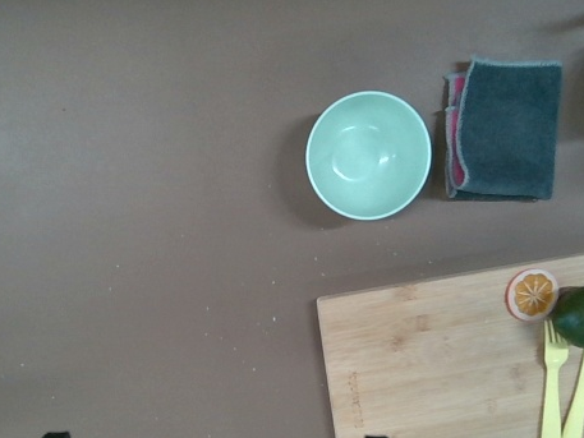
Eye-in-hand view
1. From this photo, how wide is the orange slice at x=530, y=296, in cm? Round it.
6 cm
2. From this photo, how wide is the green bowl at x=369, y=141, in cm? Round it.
12 cm
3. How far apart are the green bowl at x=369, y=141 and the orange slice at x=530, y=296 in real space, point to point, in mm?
246 mm
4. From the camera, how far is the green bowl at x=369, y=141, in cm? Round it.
50 cm
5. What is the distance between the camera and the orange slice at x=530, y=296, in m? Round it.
0.53 m
